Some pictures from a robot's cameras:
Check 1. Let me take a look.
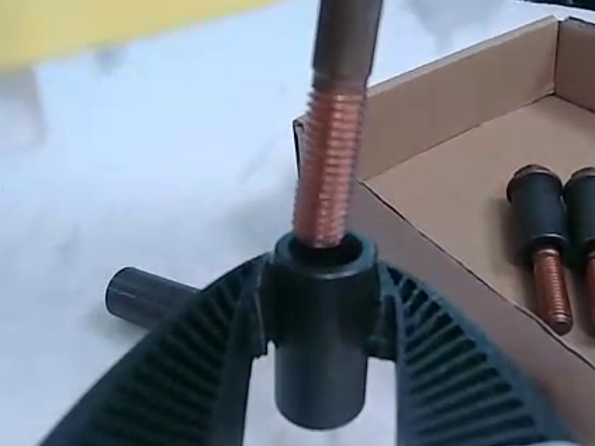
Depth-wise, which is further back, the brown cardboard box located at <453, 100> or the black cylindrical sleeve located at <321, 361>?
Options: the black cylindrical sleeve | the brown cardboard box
the brown cardboard box
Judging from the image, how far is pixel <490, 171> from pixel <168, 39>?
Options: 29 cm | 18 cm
29 cm
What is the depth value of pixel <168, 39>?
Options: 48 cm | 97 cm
48 cm
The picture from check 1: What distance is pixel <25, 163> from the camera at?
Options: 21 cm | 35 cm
35 cm
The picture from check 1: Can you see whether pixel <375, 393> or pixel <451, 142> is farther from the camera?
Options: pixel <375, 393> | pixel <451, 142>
pixel <451, 142>
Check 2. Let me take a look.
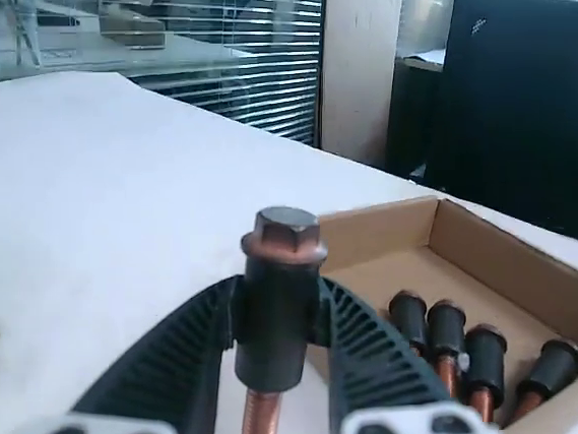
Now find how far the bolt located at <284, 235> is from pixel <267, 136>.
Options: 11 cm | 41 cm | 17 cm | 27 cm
41 cm
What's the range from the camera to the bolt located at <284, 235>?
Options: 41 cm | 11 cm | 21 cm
11 cm
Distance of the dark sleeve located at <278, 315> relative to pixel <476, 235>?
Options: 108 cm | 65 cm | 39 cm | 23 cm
23 cm
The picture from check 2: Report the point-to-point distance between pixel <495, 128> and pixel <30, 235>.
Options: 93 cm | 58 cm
58 cm
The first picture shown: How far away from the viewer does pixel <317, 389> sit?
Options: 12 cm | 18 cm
12 cm
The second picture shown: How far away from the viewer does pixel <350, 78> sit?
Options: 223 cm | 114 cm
114 cm
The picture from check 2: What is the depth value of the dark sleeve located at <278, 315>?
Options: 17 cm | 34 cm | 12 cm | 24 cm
12 cm
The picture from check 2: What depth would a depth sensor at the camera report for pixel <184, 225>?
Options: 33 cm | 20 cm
33 cm
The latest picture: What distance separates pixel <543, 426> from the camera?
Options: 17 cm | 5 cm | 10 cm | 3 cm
17 cm
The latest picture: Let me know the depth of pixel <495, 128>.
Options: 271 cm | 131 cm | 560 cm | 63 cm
63 cm
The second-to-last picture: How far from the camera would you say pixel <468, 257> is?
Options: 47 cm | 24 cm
24 cm
